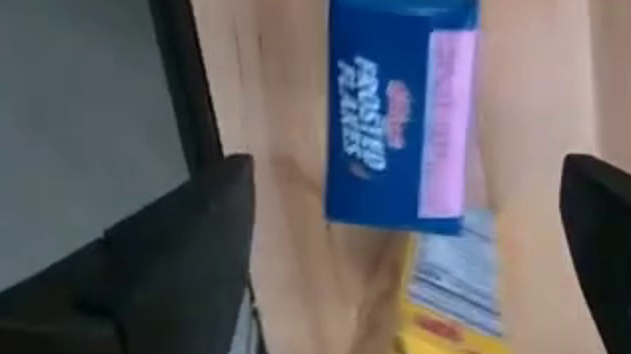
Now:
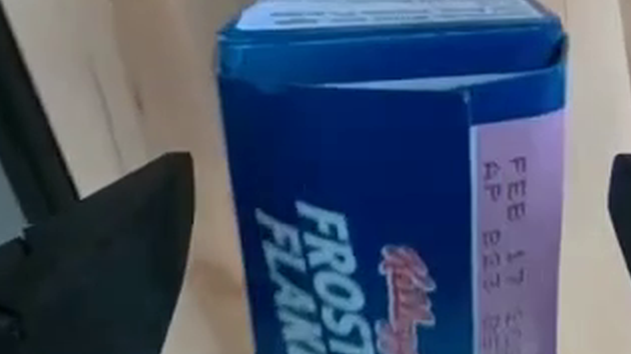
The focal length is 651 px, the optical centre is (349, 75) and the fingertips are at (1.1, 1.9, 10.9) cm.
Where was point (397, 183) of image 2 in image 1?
[399, 52]
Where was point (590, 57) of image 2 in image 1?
[563, 52]
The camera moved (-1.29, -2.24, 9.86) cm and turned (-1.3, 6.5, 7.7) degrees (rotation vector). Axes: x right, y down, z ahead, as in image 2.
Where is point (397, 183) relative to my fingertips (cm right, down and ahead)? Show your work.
Match in image 1: (399, 52)
Lens distortion: small
Without the rotation = (399, 52) rotated by (1.3, -6.5, -7.7) degrees = (321, 36)
Disparity in y = 36 - 183 = -147 px
Pixels from centre = 36 - 75 = -39 px
Depth = (focal length × move down - pixels from centre × move ahead) / disparity = (651 × (-2.24) - (-39) × 9.86) / (-147) = (-1458.24 - (-384.54)) / (-147) = -1073.7 / (-147) = 7.3 cm
Right of the camera = (x - centre x) × depth / focal length = (397 - 349) × 7.3 / 651 = 0.5 cm
Down from the camera = (y - centre y) × depth / focal length = (183 - 75) × 7.3 / 651 = 1.2 cm
From the fingertips = (right, down, depth) - fingertips = (0.5, 1.2, 7.3) - (1.1, 1.9, 10.9) = (-0.6, -0.7, -3.6) cm
Between the fingers? no
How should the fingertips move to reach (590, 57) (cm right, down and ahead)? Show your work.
Match in image 1: (563, 52)
Lens distortion: small
Without the rotation = (563, 52) rotated by (1.3, -6.5, -7.7) degrees = (478, 15)
Disparity in x = 478 - 590 = -112 px
Pixels from centre = 478 - 349 = 129 px
Depth = (focal length × move right - pixels from centre × move ahead) / disparity = (651 × (-1.29) - 129 × 9.86) / (-112) = (-839.79 - 1271.94) / (-112) = -2111.73 / (-112) = 18.9 cm
Right of the camera = (x - centre x) × depth / focal length = (590 - 349) × 18.9 / 651 = 7.0 cm
Down from the camera = (y - centre y) × depth / focal length = (57 - 75) × 18.9 / 651 = -0.5 cm
From the fingertips = (right, down, depth) - fingertips = (7.0, -0.5, 18.9) - (1.1, 1.9, 10.9) = (5.9, -2.4, 8.0) cm
Between the fingers? no
